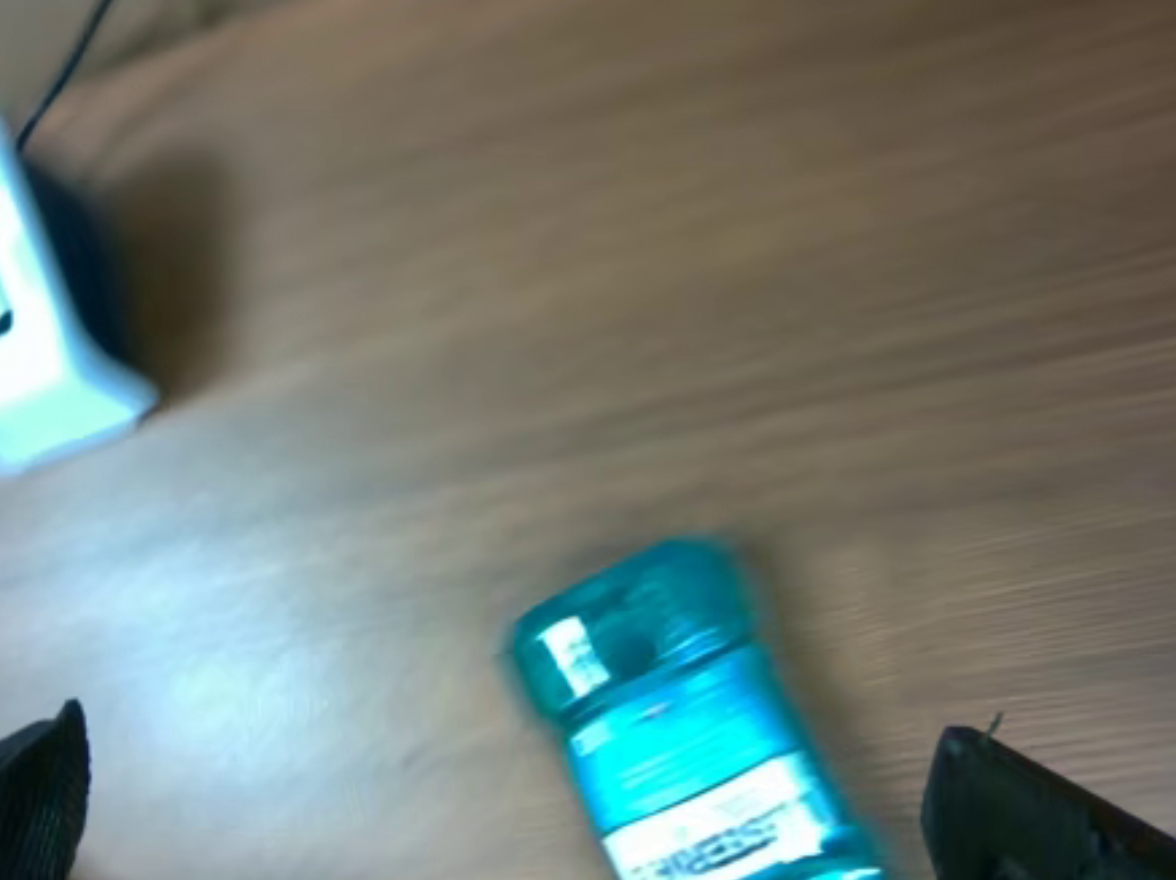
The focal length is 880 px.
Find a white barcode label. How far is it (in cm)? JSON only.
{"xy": [744, 827], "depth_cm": 24.8}
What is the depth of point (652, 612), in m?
0.264
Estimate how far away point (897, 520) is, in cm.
28.3
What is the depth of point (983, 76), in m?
0.300
